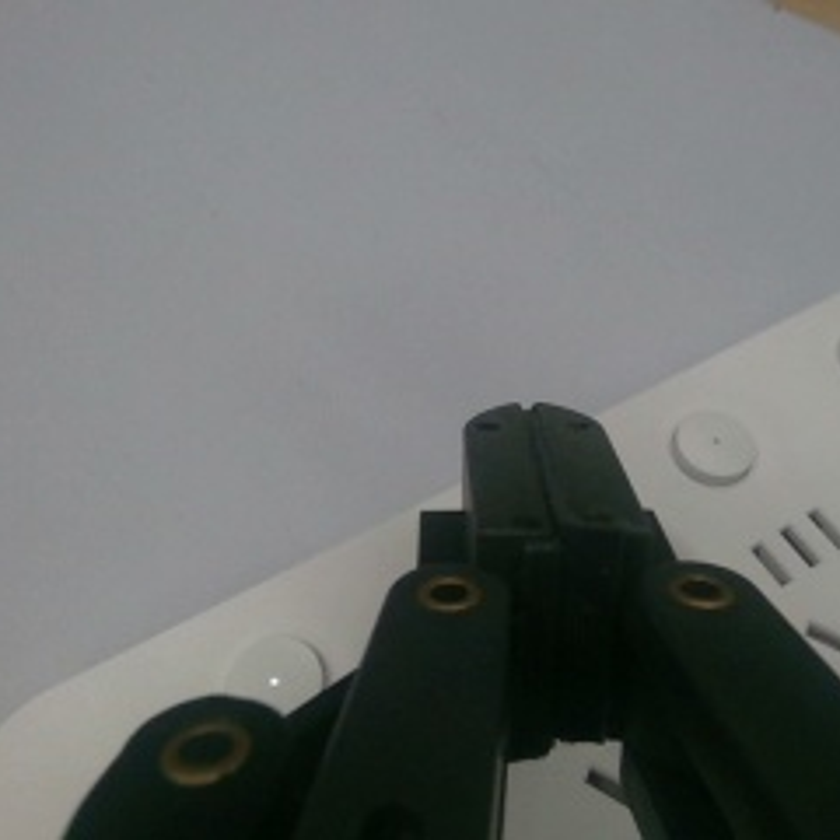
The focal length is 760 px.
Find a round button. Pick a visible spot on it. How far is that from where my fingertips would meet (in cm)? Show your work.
Where the fingertips would meet: pixel (503, 478), depth ≈ 11.2 cm
Round button: pixel (715, 449), depth ≈ 12.9 cm
Forward = object depth - fingertip depth = 12.9 - 11.2 = 1.7 cm
Right of the fingertips ≈ 3.8 cm
Down from the fingertips ≈ -0.4 cm
Straight-line distance = sqrt(forward^2 + right^2 + down^2) = sqrt(1.7^2 + 3.8^2 + (-0.4)^2) = 4.2 cm
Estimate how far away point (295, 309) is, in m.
0.190
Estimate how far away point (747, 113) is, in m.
0.235
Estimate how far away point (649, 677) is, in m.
0.067
